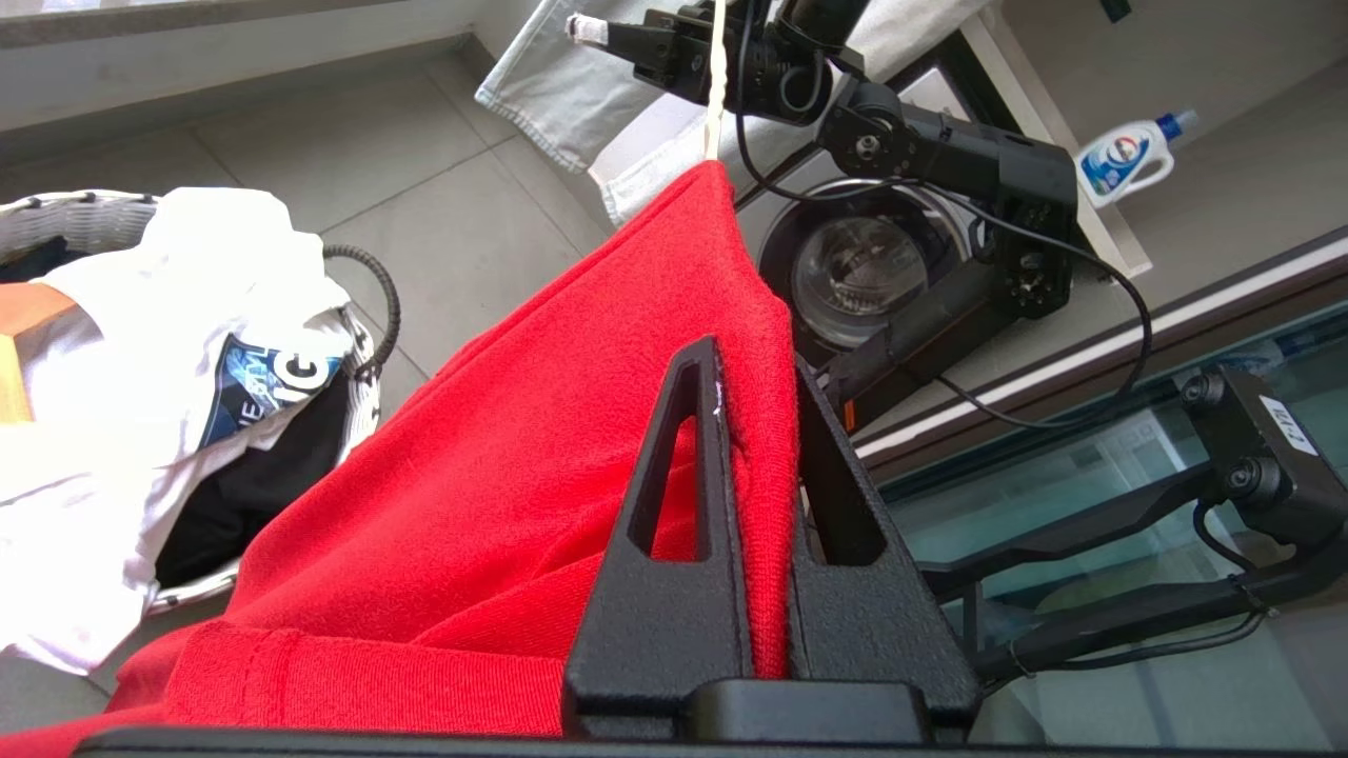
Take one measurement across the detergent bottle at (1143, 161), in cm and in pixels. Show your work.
Actual span ≈ 14.9 cm
Edge pixels: (1127, 124), (1154, 184)
Span in the image = sqrt((1154 - 1127)^2 + (184 - 124)^2) = 66 px
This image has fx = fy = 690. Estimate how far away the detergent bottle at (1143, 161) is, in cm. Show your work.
Depth = focal length * actual span / span in the image = 690 * 14.9 / 66 = 155.8 cm
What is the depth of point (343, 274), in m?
1.136
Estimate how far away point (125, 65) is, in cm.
84.9
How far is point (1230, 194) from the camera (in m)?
1.528
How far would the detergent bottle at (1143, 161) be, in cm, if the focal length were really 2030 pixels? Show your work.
Depth = focal length * actual span / span in the image = 2030 * 14.9 / 66 = 458.3 cm
